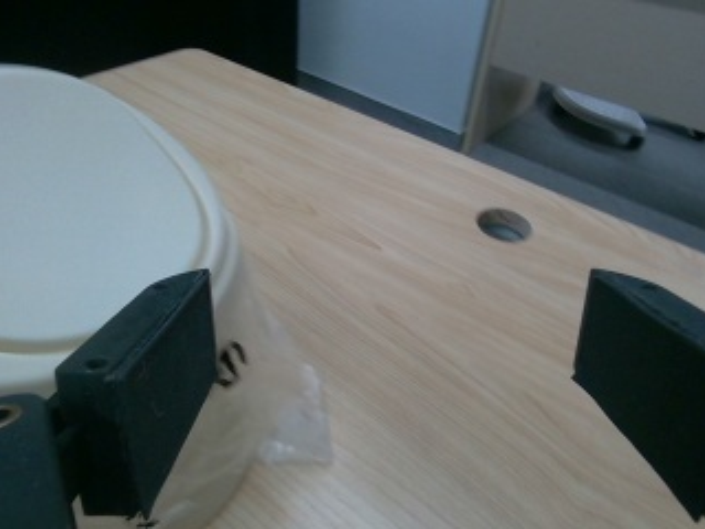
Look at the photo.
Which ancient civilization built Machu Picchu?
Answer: Machu Picchu was built by the Inca in the 15th century.
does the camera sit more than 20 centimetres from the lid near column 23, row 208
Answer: no
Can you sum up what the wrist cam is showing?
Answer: Two dark gripper fingers are over a light wood-grain table, with a white round lidded container on the left and a grey floor in the background.
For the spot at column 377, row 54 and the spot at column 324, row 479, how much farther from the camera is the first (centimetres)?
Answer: 139.6 centimetres
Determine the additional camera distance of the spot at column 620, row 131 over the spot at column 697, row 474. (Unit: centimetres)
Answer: 166.7 centimetres
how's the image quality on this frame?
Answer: Dim and slightly blurry
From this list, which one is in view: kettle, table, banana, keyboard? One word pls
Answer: Table
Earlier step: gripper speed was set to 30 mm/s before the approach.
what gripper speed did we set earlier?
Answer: 30 mm/s
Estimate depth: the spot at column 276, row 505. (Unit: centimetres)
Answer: 24.3 centimetres
